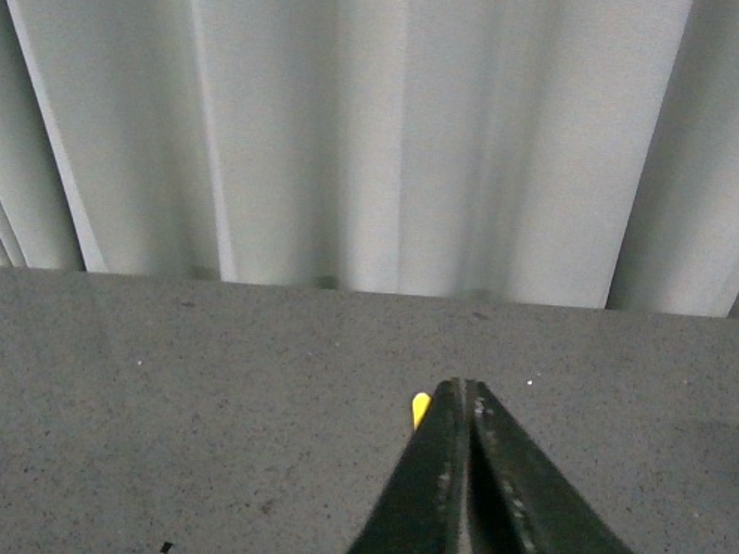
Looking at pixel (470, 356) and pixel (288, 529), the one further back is pixel (470, 356).
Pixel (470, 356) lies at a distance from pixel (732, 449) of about 217 mm.
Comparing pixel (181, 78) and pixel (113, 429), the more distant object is pixel (181, 78).
